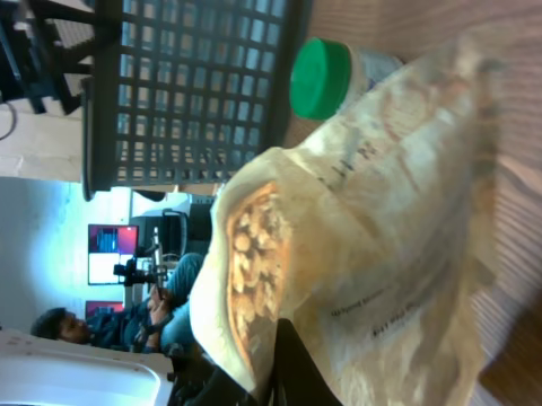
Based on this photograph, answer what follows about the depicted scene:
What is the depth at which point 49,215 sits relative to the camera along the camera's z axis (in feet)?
10.11

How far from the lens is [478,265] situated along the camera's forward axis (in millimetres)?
239

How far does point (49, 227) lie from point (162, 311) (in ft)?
5.72

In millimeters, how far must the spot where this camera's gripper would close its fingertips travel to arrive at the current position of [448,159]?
185

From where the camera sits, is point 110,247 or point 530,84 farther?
point 110,247

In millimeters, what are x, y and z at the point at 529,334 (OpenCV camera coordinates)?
(148, 76, 208)

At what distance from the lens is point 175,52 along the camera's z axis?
451 mm

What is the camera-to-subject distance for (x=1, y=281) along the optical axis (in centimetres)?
307.7

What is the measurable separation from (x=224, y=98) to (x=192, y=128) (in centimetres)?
5.9

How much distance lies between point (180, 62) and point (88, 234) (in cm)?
282.7

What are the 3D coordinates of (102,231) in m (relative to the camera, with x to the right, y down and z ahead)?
(-1.352, 0.231, 2.932)

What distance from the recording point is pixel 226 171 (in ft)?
1.82

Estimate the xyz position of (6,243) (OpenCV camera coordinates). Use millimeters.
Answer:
(-2234, 338, 3073)

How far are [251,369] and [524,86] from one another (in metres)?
0.24

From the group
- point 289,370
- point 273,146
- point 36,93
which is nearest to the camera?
point 289,370

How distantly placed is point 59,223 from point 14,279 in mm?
610

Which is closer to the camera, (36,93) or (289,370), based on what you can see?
(289,370)

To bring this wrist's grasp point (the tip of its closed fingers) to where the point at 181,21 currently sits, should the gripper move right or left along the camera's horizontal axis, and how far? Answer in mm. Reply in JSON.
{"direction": "left", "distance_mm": 109}

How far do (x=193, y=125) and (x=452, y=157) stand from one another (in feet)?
1.18

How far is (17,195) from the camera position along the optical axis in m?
3.05

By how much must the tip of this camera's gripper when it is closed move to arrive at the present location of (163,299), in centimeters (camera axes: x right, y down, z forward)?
(-59.3, 49.7, 192.2)

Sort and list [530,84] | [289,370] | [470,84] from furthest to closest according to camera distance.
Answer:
[470,84] > [530,84] > [289,370]

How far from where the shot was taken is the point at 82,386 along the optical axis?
366 mm

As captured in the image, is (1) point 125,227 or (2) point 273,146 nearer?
(2) point 273,146

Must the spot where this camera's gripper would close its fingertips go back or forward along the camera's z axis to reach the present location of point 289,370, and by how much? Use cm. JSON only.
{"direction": "back", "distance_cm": 3.0}

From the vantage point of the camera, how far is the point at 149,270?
100.15 inches

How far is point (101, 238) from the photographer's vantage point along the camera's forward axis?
293.6 centimetres
